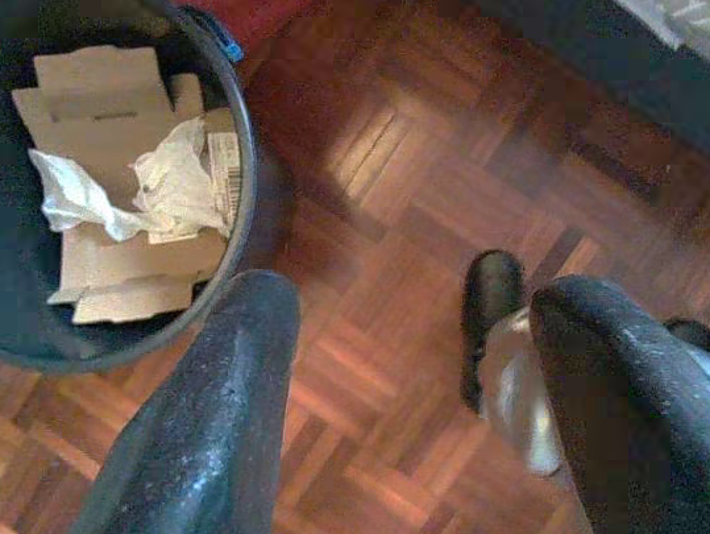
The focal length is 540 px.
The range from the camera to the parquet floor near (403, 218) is 636 mm.
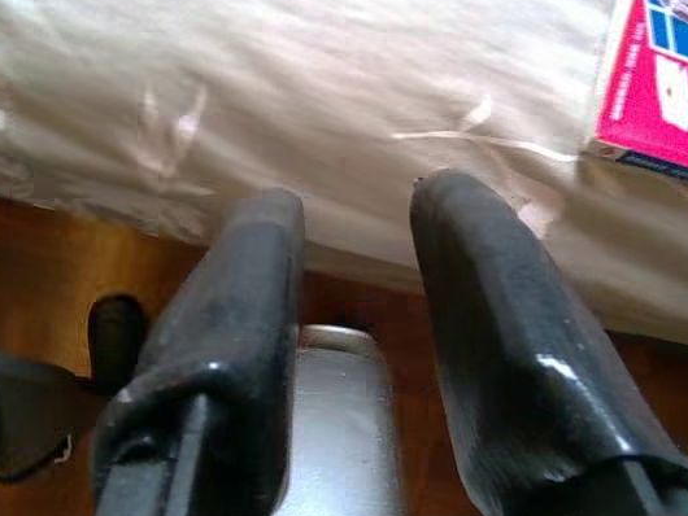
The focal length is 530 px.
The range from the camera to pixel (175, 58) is 267 mm.
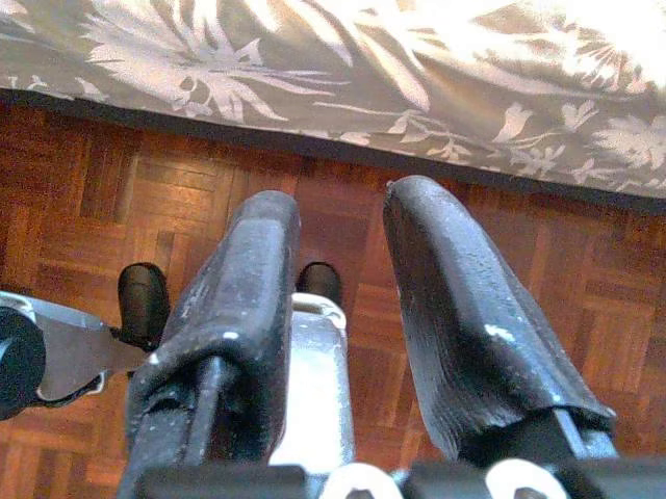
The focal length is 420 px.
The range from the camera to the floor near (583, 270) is 706 mm.
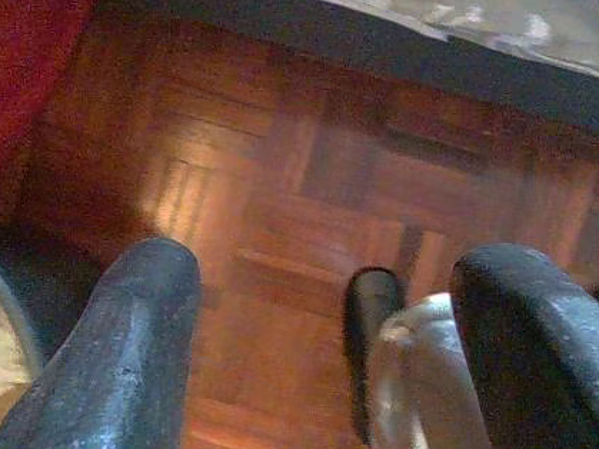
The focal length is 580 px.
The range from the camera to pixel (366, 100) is 647 mm.
